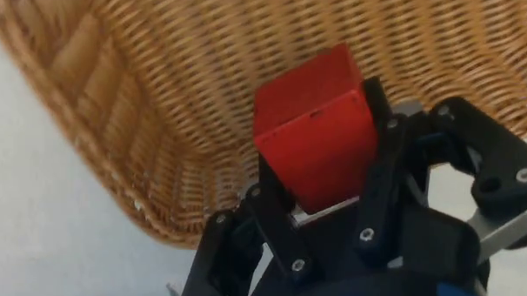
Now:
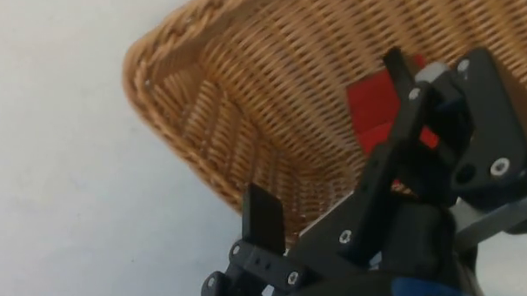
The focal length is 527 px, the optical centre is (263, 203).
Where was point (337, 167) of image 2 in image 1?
[227, 156]
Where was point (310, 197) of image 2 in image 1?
[194, 185]
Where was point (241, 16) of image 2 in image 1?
out of view
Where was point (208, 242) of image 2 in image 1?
[53, 230]
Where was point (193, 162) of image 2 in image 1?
[55, 110]
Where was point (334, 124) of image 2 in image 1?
[233, 103]
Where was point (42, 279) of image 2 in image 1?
out of view
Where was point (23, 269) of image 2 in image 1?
out of view
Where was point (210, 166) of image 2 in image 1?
[79, 121]
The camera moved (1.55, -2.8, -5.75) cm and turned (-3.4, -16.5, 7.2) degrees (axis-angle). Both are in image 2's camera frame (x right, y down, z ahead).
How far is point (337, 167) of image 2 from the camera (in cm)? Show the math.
Match in image 1: (227, 156)
Lens distortion: small
Without the rotation = (227, 156) rotated by (3.4, 16.5, -7.2) degrees = (373, 118)
Parallax in y = 118 - 167 = -49 px
Pixels from centre = 118 - 203 = -85 px
Depth = (focal length · move down - pixels from centre · move ahead) / parallax = (527 · (-2.8) - (-85) · (-5.75)) / (-49) = (-1475.6 - 488.75) / (-49) = -1964.35 / (-49) = 40.1 cm
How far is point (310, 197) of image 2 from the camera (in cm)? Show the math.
Match in image 1: (194, 185)
Lens distortion: small
Without the rotation = (194, 185) rotated by (3.4, 16.5, -7.2) degrees = (343, 153)
Parallax in y = 153 - 197 = -44 px
Pixels from centre = 153 - 203 = -50 px
Depth = (focal length · move down - pixels from centre · move ahead) / parallax = (527 · (-2.8) - (-50) · (-5.75)) / (-44) = (-1475.6 - 287.5) / (-44) = -1763.1 / (-44) = 40.1 cm
